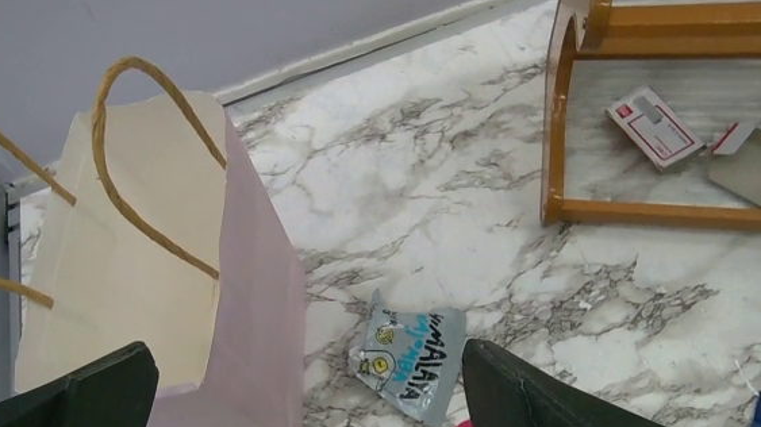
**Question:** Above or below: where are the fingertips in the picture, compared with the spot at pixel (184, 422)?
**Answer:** above

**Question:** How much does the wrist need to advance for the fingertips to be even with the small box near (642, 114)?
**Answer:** 31.0 centimetres

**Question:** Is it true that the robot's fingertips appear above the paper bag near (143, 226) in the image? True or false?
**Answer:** false

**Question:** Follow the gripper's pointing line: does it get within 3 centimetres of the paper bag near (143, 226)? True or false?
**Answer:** false

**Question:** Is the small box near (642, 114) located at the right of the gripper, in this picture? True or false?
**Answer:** true

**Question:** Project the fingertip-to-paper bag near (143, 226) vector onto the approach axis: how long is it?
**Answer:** 5.2 centimetres

